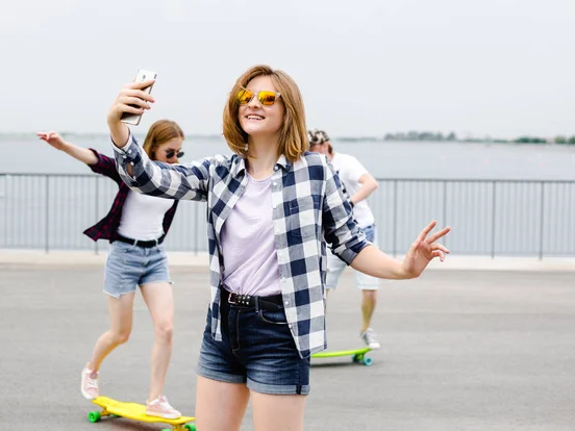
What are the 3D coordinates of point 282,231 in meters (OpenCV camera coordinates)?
(-0.02, 0.06, 3.92)

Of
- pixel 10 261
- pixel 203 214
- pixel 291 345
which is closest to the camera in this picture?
pixel 291 345

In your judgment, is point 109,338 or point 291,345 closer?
point 291,345

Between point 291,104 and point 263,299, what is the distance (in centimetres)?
73

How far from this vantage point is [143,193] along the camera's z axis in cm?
405

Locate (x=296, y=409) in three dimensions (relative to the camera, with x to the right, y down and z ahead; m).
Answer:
(0.03, 0.70, 3.91)

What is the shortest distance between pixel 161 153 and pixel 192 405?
1.85 metres

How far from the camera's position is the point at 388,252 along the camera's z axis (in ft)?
64.3

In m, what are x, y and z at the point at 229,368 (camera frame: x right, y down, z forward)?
(-0.21, 0.56, 3.98)

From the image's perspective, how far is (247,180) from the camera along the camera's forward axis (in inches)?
159

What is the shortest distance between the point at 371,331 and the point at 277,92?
5.50m

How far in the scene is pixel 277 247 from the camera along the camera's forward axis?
393cm

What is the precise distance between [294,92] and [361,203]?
552 centimetres

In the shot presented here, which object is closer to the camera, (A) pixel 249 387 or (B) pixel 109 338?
(A) pixel 249 387

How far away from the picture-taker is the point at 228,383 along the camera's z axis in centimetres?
397

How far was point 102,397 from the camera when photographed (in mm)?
7192

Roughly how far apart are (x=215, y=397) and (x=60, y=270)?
11.6m

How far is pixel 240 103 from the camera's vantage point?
4040 millimetres

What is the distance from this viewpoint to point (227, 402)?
13.0 ft

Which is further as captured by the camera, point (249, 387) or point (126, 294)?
point (126, 294)

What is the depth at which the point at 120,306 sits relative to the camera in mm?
6761

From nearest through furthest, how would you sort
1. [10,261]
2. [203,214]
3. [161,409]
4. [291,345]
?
[291,345]
[161,409]
[10,261]
[203,214]

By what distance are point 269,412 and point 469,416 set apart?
11.9ft
